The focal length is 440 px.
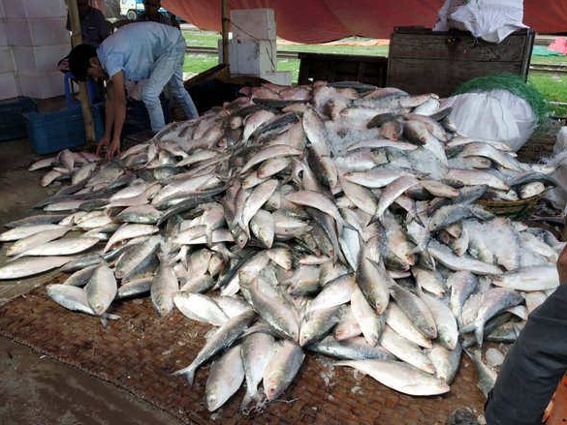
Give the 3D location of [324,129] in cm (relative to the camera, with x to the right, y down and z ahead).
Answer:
(34, -70, 368)

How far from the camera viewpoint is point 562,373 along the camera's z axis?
5.01 feet

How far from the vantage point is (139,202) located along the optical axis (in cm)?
400

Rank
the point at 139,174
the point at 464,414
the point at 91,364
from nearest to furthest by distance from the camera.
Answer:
the point at 464,414 < the point at 91,364 < the point at 139,174

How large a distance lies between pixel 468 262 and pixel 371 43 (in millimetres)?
25138

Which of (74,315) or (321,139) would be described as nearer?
(74,315)

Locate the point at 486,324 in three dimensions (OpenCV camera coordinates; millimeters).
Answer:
(1276, 708, 2724)

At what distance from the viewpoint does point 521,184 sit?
3.58 meters

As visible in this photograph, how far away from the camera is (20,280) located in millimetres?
3496

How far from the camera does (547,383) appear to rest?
1548 mm

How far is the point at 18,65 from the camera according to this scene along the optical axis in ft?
26.7

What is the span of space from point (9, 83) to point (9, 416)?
24.9ft

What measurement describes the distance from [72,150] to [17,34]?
132 inches

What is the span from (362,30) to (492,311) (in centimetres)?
954

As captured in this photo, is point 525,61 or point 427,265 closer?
point 427,265

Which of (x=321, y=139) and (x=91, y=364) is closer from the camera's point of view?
(x=91, y=364)

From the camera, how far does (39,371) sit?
102 inches

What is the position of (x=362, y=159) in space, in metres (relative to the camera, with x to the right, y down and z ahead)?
(0.64, -0.44, 3.56)

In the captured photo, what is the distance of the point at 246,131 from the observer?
4175 millimetres

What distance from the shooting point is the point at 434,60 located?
6.34 m

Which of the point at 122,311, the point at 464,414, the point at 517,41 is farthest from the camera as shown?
the point at 517,41

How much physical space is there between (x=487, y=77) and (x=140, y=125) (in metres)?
4.86

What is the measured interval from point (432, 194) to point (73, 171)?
4.22 metres
